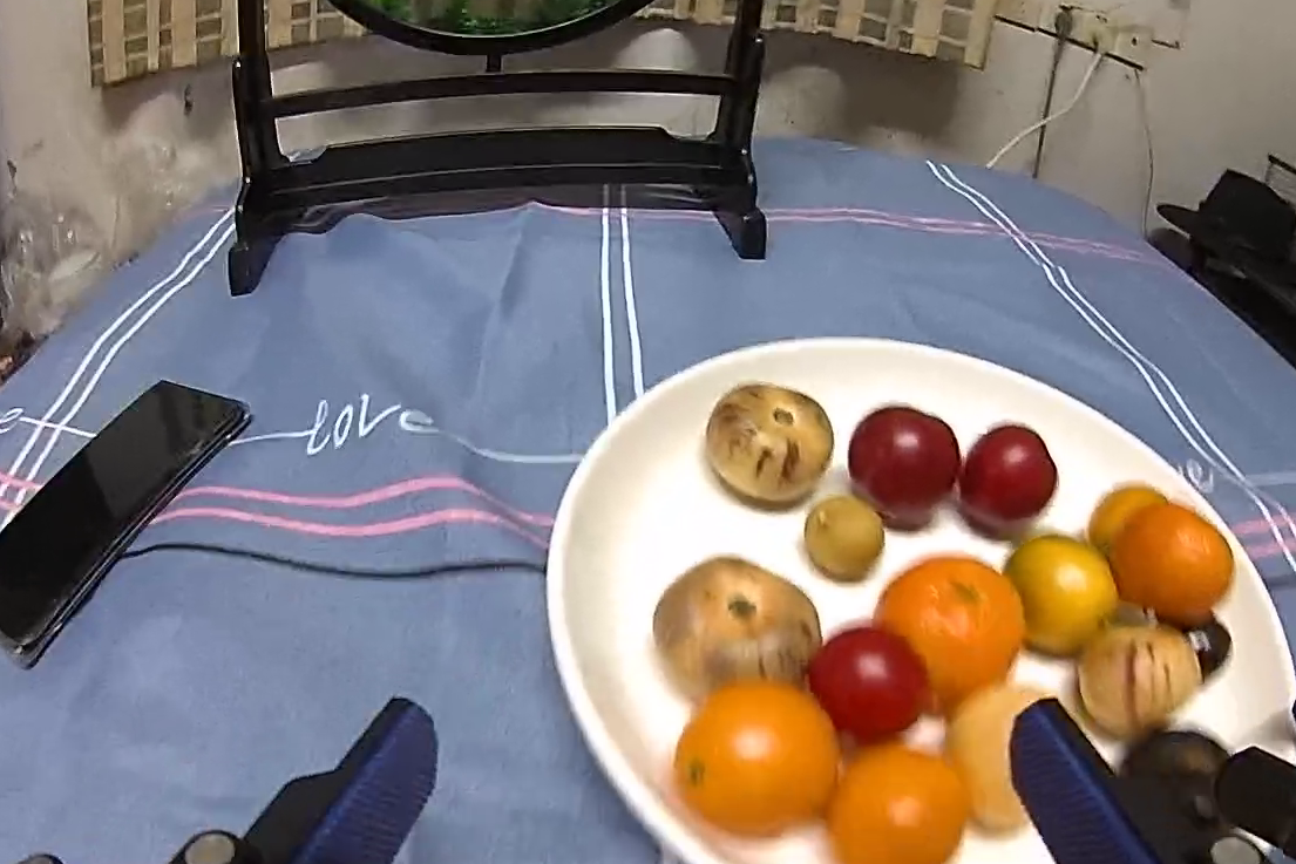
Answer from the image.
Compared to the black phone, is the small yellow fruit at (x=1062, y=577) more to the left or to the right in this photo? Right
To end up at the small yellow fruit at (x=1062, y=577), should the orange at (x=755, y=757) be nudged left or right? Right
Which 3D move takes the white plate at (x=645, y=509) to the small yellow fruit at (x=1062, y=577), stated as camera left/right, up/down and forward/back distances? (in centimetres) Right: 13 cm, down: 2 cm, back: 3 cm
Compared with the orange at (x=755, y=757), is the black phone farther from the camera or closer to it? Farther
